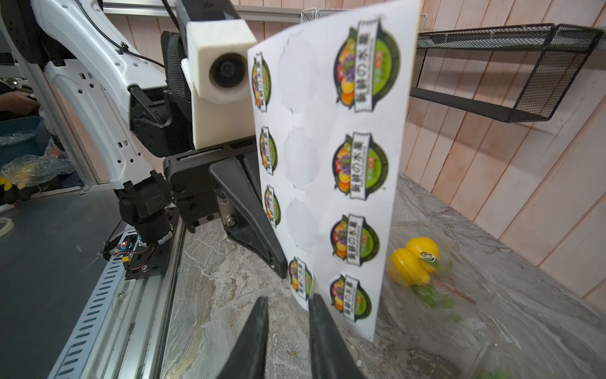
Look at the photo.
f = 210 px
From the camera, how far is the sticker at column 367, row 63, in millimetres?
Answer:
Around 60 millimetres.
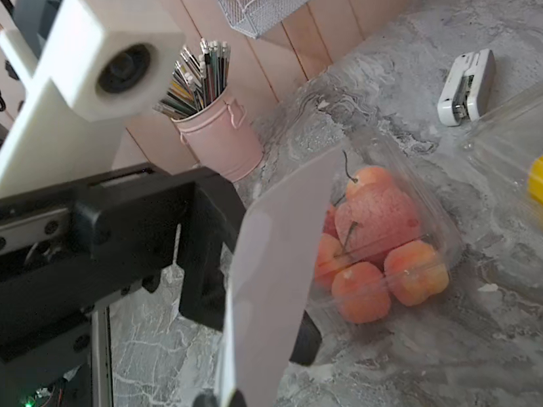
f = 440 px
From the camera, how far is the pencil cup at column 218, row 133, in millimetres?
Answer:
Around 608 millimetres.
